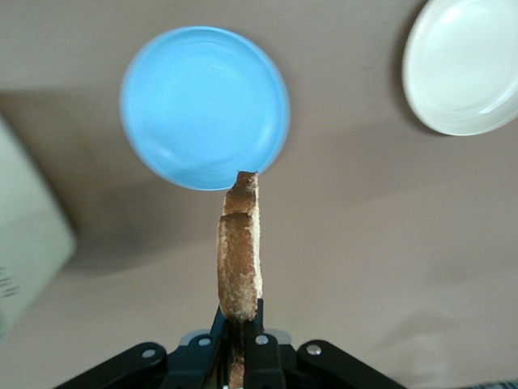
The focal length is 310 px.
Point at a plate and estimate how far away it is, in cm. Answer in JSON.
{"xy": [205, 103], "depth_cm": 39.7}
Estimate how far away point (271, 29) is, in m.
0.38
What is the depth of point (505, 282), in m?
0.58
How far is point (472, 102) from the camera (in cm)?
41.9
